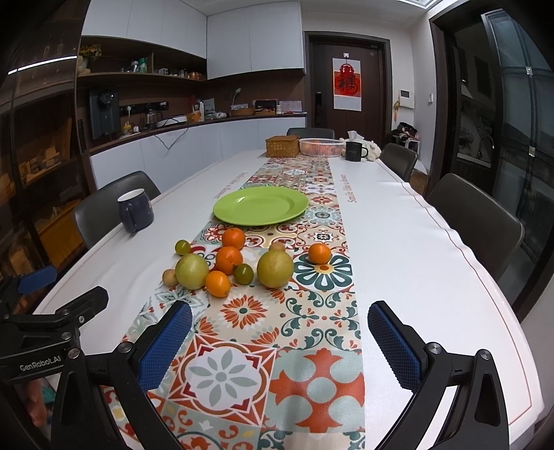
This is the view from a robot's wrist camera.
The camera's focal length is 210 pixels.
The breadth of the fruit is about 46mm.
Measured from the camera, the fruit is 260mm away.
